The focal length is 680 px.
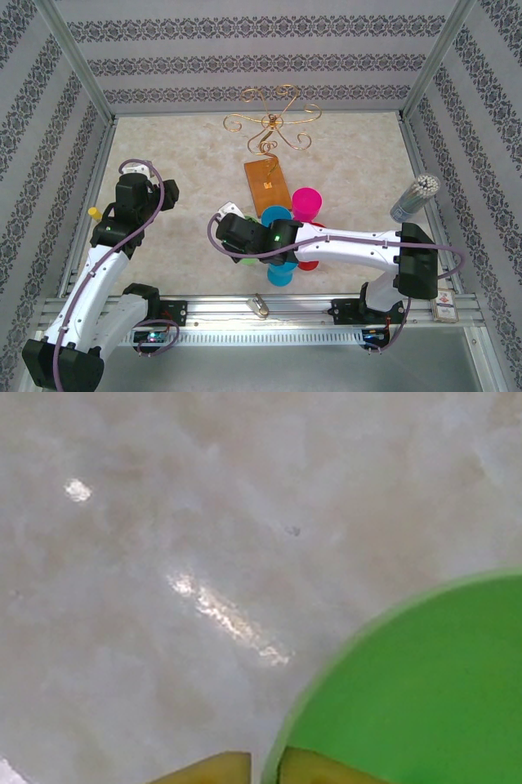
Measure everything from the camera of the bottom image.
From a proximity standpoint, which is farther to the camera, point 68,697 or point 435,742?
point 68,697

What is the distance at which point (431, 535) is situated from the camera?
25.5 cm

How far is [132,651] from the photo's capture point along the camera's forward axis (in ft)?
0.827

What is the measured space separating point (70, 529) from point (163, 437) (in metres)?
0.051

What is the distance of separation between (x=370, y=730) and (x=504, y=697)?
0.084 ft

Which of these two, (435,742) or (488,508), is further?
(488,508)

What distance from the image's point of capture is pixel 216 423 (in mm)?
264

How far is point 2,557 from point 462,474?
17.8cm

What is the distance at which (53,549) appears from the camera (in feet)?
0.848

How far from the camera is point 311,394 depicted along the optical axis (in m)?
0.265

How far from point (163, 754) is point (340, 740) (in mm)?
133

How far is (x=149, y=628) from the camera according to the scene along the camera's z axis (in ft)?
0.830

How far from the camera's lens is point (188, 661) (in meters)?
0.251

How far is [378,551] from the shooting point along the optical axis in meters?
0.255

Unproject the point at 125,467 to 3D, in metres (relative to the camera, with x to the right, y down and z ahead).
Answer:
(-0.053, -0.047, 0.262)

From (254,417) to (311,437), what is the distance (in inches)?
0.94

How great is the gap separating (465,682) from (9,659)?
0.594ft

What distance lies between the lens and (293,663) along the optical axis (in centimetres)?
25.0

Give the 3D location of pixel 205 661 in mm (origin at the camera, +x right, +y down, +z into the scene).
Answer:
(-20, 26, 251)

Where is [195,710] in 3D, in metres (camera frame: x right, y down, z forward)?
(-0.024, 0.043, 0.248)
